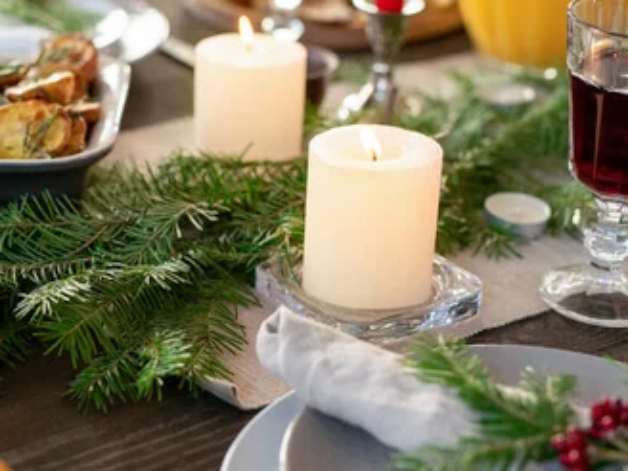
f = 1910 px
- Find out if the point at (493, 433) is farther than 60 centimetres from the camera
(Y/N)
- Y
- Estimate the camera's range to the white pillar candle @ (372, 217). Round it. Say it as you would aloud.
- ninety-six centimetres
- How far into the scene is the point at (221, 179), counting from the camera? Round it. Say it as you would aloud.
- one hundred nine centimetres
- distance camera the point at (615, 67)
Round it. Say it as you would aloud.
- one hundred centimetres
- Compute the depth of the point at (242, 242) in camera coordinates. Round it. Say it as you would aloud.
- one hundred five centimetres
